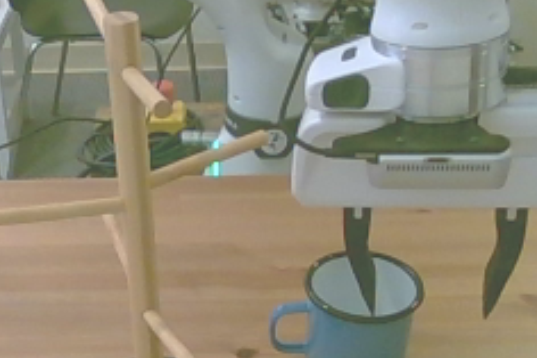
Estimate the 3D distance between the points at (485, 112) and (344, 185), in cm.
10.6
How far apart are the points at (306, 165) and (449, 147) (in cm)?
9.7
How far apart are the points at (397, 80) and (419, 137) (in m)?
0.058
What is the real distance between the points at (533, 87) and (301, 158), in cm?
15.7
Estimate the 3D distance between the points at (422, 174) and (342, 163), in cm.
5.5
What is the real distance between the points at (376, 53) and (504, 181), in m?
0.126
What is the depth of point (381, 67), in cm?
56.6
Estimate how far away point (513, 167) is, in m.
0.593
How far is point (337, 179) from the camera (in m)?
0.630
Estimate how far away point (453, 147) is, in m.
0.599
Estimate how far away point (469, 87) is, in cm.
55.3
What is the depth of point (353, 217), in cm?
65.0
